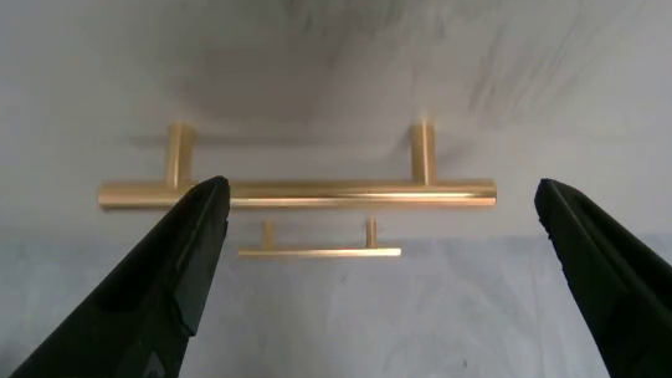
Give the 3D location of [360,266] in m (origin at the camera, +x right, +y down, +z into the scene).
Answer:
(0.032, 0.099, 0.514)

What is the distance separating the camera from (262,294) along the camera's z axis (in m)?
0.511

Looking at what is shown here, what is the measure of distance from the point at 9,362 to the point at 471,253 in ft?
1.957

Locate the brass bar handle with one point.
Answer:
(296, 194)

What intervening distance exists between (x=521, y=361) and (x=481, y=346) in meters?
0.053

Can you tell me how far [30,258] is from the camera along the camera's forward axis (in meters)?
0.537

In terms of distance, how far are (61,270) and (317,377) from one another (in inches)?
13.93

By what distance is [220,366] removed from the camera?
49.6 centimetres

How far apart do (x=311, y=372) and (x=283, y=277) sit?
119mm

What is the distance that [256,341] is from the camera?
1.638 ft

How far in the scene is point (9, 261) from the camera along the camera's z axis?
1.761 feet

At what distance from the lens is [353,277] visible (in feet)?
1.677

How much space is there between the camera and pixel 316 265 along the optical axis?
1.692 ft

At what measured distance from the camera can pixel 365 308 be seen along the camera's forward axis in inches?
19.80

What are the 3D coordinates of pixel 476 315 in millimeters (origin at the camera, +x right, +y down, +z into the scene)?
(177, 159, 498)
